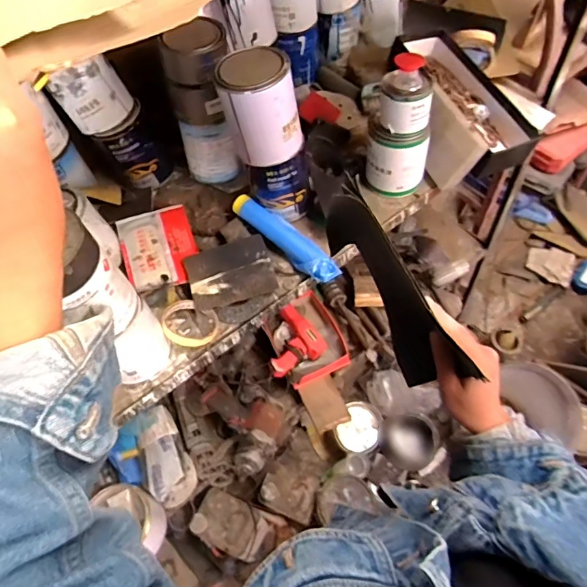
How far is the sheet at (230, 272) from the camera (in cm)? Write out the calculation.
Edges: (189, 288), (271, 262)
True span ≈ 14.3 cm
Span in the image = sqrt((271 - 189)^2 + (288 - 262)^2) = 86 px
Focal length ≈ 460 px
Depth = focal length * true span / span in the image = 460 * 14.3 / 86 = 76.5 cm
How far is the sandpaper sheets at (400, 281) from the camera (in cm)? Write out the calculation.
Edges: (338, 195), (464, 378)
True span ≈ 23.9 cm
Span in the image = sqrt((464 - 338)^2 + (378 - 195)^2) = 222 px
Depth = focal length * true span / span in the image = 460 * 23.9 / 222 = 49.5 cm
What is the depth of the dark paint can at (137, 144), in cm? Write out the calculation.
Edges: (118, 124), (163, 183)
True span ≈ 13.8 cm
Span in the image = sqrt((163 - 118)^2 + (183 - 124)^2) = 74 px
Depth = focal length * true span / span in the image = 460 * 13.8 / 74 = 85.8 cm
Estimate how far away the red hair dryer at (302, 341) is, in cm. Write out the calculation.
Edges: (286, 304), (286, 375)
True span ≈ 17.0 cm
Span in the image = 375 - 304 = 71 px
Depth = focal length * true span / span in the image = 460 * 17.0 / 71 = 110.1 cm
